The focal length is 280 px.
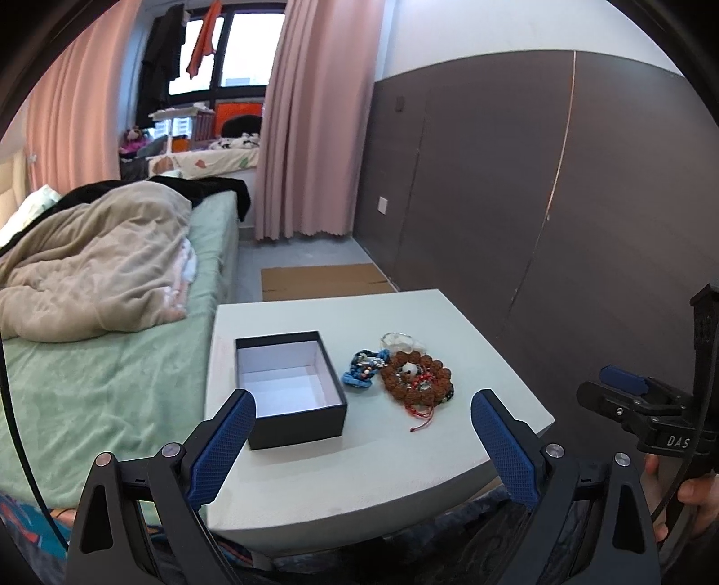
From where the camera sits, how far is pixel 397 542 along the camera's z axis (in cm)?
47.7

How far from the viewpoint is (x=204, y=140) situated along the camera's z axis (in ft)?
5.754

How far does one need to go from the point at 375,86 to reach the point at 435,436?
196.7 cm

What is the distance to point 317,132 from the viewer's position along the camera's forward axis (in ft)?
4.568

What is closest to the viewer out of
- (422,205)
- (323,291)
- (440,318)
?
(440,318)

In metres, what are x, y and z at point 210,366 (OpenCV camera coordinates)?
(-0.201, 0.071, 0.323)

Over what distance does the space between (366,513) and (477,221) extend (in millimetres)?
910

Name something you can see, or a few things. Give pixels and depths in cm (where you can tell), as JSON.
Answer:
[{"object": "worktop", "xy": [404, 455], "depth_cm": 26.6}, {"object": "window", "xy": [224, 54]}, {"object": "open black box", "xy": [292, 389], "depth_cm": 32.0}]

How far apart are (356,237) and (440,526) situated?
5.881 feet

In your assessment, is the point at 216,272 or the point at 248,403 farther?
the point at 216,272

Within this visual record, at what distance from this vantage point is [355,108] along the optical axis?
1.354 m

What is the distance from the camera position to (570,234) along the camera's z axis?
53.5 cm

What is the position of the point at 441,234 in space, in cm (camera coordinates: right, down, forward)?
(32.3, -31.7, 105.9)

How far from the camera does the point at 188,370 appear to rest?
0.317 metres

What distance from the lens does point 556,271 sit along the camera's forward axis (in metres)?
0.598

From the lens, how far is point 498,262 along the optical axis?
796mm

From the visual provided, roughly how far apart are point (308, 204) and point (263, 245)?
0.402 metres

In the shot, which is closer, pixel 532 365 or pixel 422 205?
pixel 532 365
